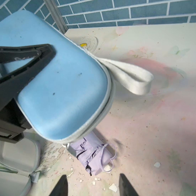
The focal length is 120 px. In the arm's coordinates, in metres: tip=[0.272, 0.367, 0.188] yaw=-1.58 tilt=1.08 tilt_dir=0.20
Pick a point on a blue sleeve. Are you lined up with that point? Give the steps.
Blue sleeve: at (65, 92)
Where the gripper would land, going straight down: (123, 188)
Gap right in the image ≈ -0.010 m
Gap up in the image ≈ 0.059 m
Image right, in the arm's axes = (cos(yaw), sin(yaw)) = (cos(-1.58), sin(-1.58)) = (-0.009, -1.000)
Image up, in the arm's axes = (-sin(yaw), cos(yaw)) = (1.000, -0.009)
Move = gap right × image right + gap up × image up = -0.010 × (-0.009, -1.000) + 0.059 × (1.000, -0.009) = (0.059, 0.009) m
New position = tip + move = (0.272, 0.367) + (0.059, 0.009) = (0.331, 0.376) m
Length of the move = √(0.059² + 0.009²) = 0.060 m
Lined up (within 0.02 m)? 0.060 ≥ 0.02, so no
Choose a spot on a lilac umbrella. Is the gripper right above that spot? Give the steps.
Lilac umbrella: at (92, 154)
Where the gripper would land, going straight down: (123, 188)
Gap right in the image ≈ -0.053 m
Gap up in the image ≈ 0.056 m
Image right, in the arm's axes = (cos(yaw), sin(yaw)) = (cos(-1.58), sin(-1.58)) = (-0.009, -1.000)
Image up, in the arm's axes = (-sin(yaw), cos(yaw)) = (1.000, -0.009)
Move = gap right × image right + gap up × image up = -0.053 × (-0.009, -1.000) + 0.056 × (1.000, -0.009) = (0.056, 0.052) m
New position = tip + move = (0.272, 0.367) + (0.056, 0.052) = (0.328, 0.419) m
Length of the move = √(0.056² + 0.052²) = 0.076 m
Lined up (within 0.02 m)? 0.076 ≥ 0.02, so no
